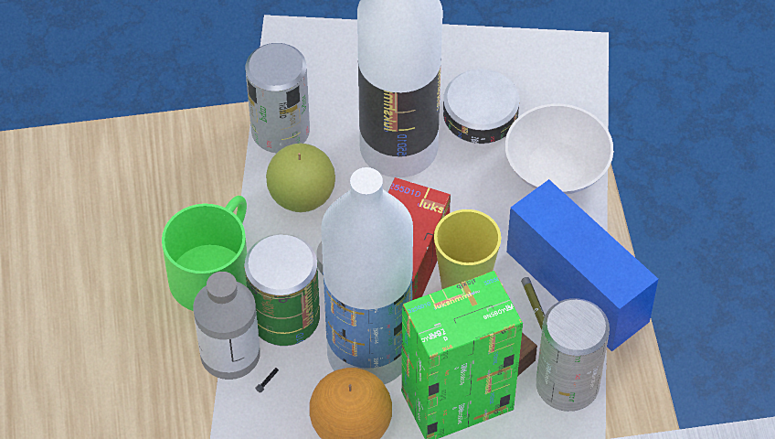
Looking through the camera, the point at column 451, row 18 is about 3.56 m away.
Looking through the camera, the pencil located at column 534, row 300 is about 2.18 m away.
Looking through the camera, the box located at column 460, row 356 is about 1.98 m away.
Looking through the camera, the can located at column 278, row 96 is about 2.21 m away.
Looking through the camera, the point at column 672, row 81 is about 3.48 m away.
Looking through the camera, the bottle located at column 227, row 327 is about 2.06 m away.
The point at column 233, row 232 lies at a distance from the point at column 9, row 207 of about 0.26 m.
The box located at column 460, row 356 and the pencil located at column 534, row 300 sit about 0.23 m from each other.
